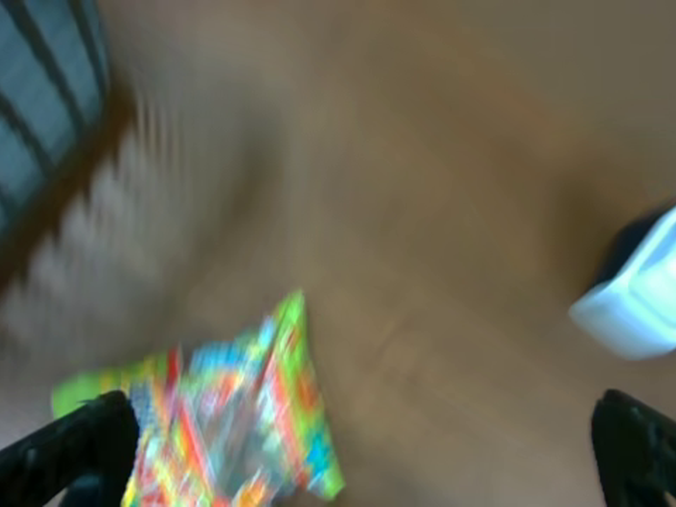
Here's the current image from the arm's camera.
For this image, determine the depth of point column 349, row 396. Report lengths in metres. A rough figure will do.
It's about 0.37 metres away.
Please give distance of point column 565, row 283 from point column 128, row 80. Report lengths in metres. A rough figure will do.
About 0.44 metres apart.
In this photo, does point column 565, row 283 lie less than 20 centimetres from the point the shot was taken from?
No.
